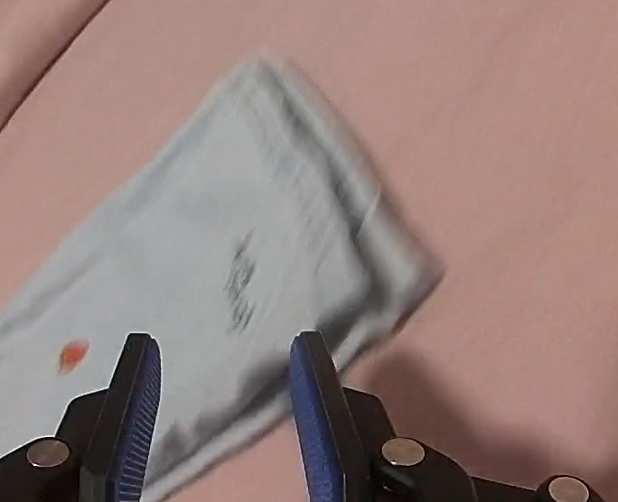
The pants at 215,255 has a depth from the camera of 22.1 centimetres.
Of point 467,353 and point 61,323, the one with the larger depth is point 61,323.
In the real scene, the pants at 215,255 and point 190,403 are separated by 6.0 centimetres, point to point.
